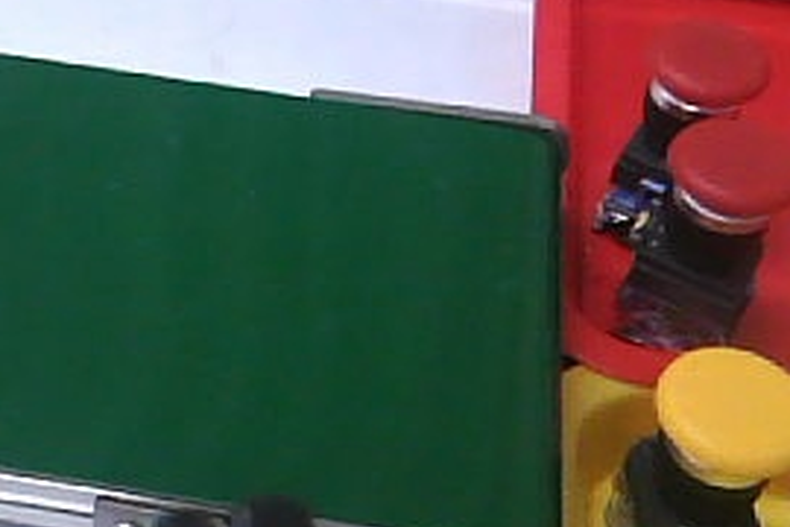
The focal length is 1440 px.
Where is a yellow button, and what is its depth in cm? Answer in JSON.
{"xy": [735, 414], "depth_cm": 35.4}
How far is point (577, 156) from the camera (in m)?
0.519
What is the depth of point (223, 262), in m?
0.393
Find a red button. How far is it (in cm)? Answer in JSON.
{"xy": [709, 62], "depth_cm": 44.4}
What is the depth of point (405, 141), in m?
0.428
